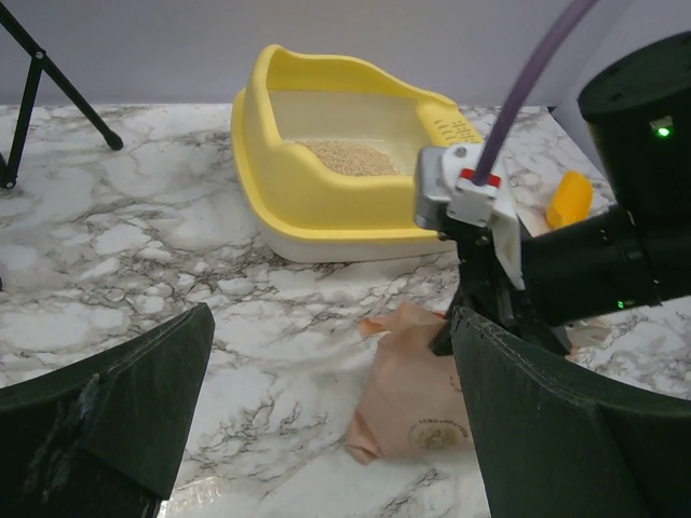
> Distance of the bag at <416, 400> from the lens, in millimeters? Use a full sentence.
Looking through the camera, the bag at <416, 400> is about 362 mm away.
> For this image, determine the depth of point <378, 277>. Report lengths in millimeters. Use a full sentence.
In camera coordinates, point <378, 277> has a depth of 547 mm.
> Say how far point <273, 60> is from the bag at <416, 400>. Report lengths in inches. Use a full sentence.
The actual distance between point <273, 60> and the bag at <416, 400> is close to 16.7 in.
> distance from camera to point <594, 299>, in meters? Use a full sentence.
From the viewpoint of this photo, point <594, 299> is 0.229 m away.
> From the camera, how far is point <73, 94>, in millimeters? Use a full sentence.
From the viewpoint of this photo, point <73, 94> is 476 mm away.
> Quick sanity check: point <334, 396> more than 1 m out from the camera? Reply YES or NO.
NO.
